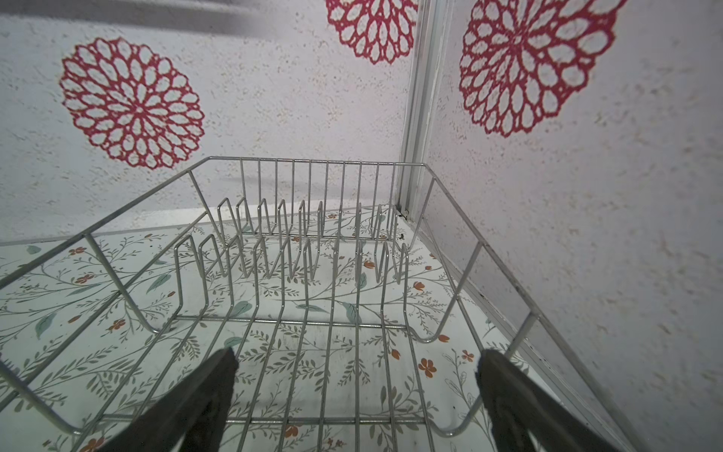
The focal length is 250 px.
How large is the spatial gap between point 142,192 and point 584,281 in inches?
25.01

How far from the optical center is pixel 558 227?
0.285 metres

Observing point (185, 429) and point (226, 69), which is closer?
point (185, 429)

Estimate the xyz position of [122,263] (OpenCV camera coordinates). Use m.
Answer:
(-0.319, 0.054, 0.340)

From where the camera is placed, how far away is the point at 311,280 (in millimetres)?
326

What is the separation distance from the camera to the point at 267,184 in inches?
19.34

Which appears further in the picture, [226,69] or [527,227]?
[226,69]

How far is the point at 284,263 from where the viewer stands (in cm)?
35.8

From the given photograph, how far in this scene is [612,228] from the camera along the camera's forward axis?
0.239 meters

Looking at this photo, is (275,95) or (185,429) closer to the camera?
(185,429)

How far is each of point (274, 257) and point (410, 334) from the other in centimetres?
21.3

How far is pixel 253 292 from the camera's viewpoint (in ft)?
1.016

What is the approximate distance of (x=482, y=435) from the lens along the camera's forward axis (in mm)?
199

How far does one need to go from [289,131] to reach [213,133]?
0.123 metres

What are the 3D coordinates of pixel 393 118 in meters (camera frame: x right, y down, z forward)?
(0.068, -0.190, 0.507)

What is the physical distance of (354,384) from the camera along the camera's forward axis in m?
0.225

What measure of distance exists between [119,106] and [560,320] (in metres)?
0.648
